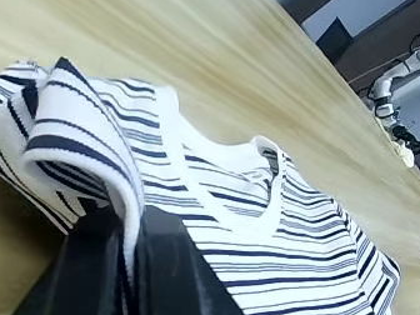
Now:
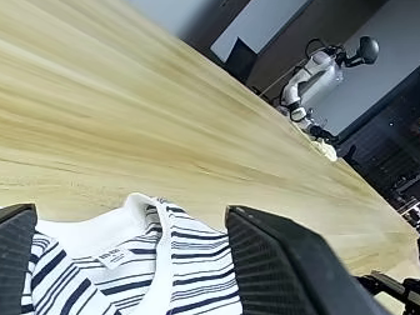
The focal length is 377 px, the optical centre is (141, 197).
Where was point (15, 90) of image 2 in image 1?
[165, 28]
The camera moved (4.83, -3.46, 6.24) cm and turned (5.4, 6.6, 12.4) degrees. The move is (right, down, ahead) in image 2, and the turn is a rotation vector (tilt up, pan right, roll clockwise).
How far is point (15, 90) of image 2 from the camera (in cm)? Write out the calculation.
Same point in image 1: (165, 28)
Lens distortion: small
Corrected for the turn = (165, 28) rotated by (-5.4, -6.6, -12.4) degrees = (90, 72)
Shift in x = 90 − 15 = 75 px
Pixels from centre = 90 − 141 = -51 px
Depth = (focal length × move right − pixels from centre × move ahead) ÷ shift = (377 × 4.83 − (-51) × 6.24) ÷ 75 = (1820.91 − (-318.24)) ÷ 75 = 2139.15 ÷ 75 = 28.5 cm
